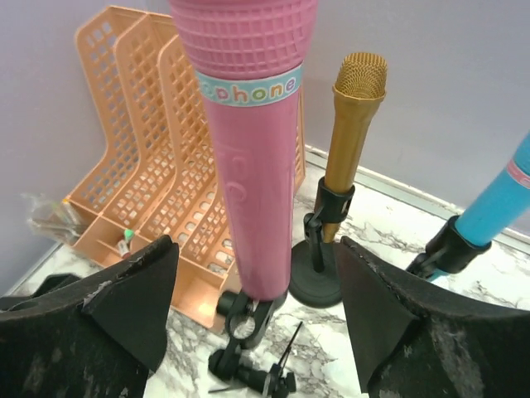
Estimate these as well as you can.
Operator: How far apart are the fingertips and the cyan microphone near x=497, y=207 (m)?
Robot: 0.235 m
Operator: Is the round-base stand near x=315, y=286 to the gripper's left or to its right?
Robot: right
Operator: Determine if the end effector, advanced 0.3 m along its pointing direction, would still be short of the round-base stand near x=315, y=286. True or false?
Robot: false
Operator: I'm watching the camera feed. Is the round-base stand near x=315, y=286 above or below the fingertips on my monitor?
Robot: below
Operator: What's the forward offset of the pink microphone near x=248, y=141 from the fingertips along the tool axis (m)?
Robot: 0.006 m
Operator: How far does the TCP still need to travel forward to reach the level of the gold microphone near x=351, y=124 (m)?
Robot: 0.177 m
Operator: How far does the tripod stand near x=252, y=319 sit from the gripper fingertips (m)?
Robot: 0.071 m
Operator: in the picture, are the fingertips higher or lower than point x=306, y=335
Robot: higher
